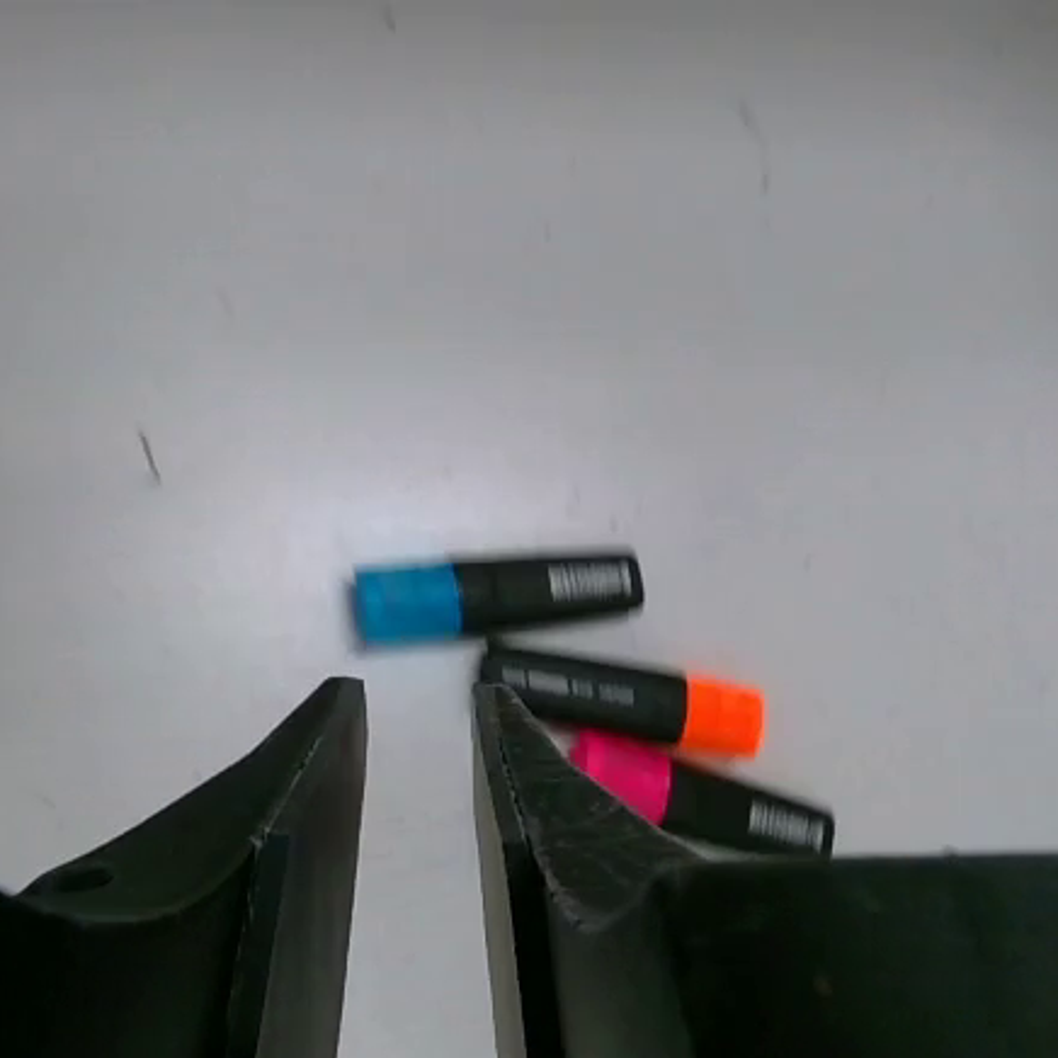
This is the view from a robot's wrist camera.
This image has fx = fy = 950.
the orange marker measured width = 0.9 inches
